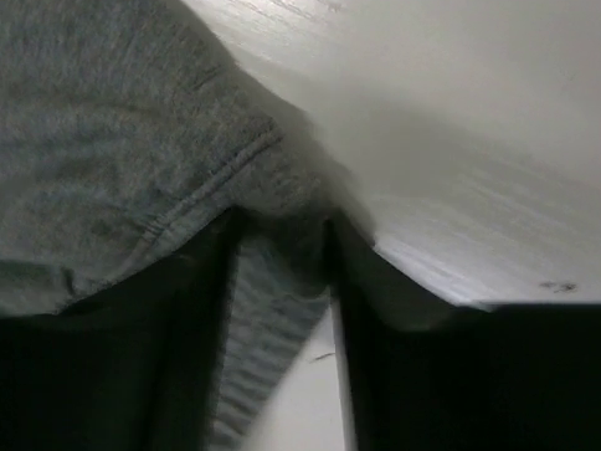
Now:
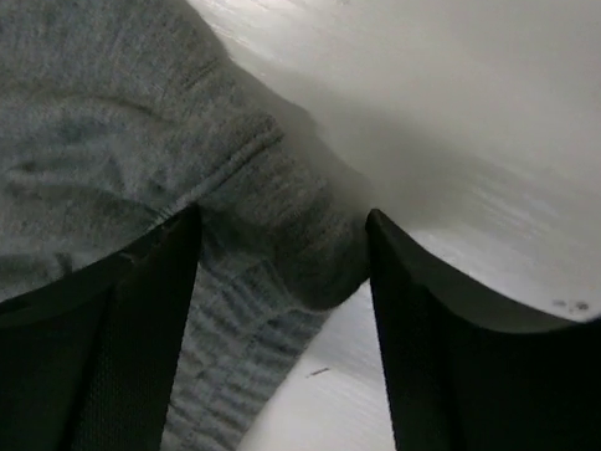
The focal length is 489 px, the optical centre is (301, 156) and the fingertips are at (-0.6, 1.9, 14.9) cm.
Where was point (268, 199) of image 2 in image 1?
[271, 194]
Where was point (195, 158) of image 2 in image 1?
[205, 153]
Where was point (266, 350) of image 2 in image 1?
[272, 337]
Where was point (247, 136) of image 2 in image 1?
[253, 134]
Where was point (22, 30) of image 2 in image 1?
[44, 41]
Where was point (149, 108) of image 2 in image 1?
[158, 110]
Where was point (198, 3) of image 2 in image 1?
[202, 12]
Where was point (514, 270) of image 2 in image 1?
[500, 253]
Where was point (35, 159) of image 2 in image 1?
[52, 161]
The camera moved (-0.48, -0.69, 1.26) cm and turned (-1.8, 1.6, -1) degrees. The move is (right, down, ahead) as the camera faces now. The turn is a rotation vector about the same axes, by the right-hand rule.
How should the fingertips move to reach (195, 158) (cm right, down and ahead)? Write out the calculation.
Match in image 1: (205, 153)
Lens distortion: small
Without the rotation = (205, 153) rotated by (1.8, -1.6, 1) degrees = (191, 136)
Parallax in y = 136 − 158 = -22 px
Pixels from centre = 136 − 156 = -20 px
Depth = (focal length × move down − pixels from centre × move ahead) / parallax = (489 × (-0.69) − (-20) × 1.26) / (-22) = (-337.41 − (-25.2)) / (-22) = -312.21 / (-22) = 14.2 cm
Right of the camera = (x − centre x) × depth / focal length = (195 − 301) × 14.2 / 489 = -3.1 cm
Down from the camera = (y − centre y) × depth / focal length = (158 − 156) × 14.2 / 489 = 0.1 cm
Offset = (right, down, depth) − fingertips = (-3.1, 0.1, 14.2) − (-0.6, 1.9, 14.9) = (-2.5, -1.8, -0.7) cm
If I closed now, would that point be between the fingertips? maybe
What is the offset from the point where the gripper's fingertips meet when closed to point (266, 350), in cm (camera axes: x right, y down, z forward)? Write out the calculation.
Match in image 1: (272, 337)
Lens distortion: small
Without the rotation = (272, 337) rotated by (1.8, -1.6, 1) degrees = (256, 319)
Parallax in y = 319 − 350 = -31 px
Pixels from centre = 319 − 156 = 163 px
Depth = (focal length × move down − pixels from centre × move ahead) / parallax = (489 × (-0.69) − 163 × 1.26) / (-31) = (-337.41 − 205.38) / (-31) = -542.79 / (-31) = 17.5 cm
Right of the camera = (x − centre x) × depth / focal length = (266 − 301) × 17.5 / 489 = -1.3 cm
Down from the camera = (y − centre y) × depth / focal length = (350 − 156) × 17.5 / 489 = 6.9 cm
Offset = (right, down, depth) − fingertips = (-1.3, 6.9, 17.5) − (-0.6, 1.9, 14.9) = (-0.7, 5.0, 2.6) cm
If I closed now, would that point be between the fingertips? no
